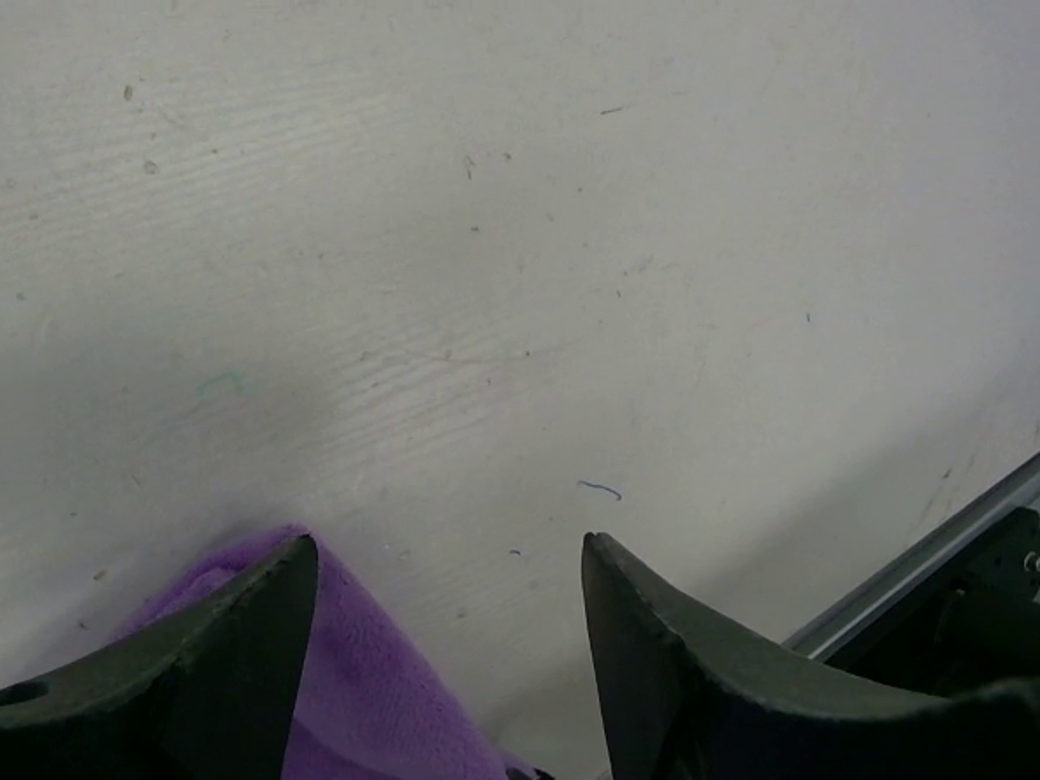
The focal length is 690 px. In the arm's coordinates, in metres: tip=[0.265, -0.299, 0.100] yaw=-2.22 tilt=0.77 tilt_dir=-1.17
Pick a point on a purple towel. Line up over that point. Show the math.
Purple towel: at (385, 747)
Spot straight below the gripper: (342, 454)
Offset right in the picture ≈ 0.000 m
Offset up in the picture ≈ -0.083 m
Picture right, in the arm's axes = (cos(yaw), sin(yaw)) = (cos(-2.22), sin(-2.22)) = (-0.605, -0.797)
Picture up, in the arm's axes = (-sin(yaw), cos(yaw)) = (0.797, -0.605)
Move = offset right × picture right + offset up × picture up = 0.000 × (-0.605, -0.797) + (-0.083) × (0.797, -0.605) = (-0.066, 0.050) m
Target = tip + move = (0.265, -0.299) + (-0.066, 0.050) = (0.199, -0.249) m
Length of the move = √((-0.066)² + 0.050²) = 0.083 m
Lined up to begin with (within 0.02 m)? 0.083 ≥ 0.02, so no
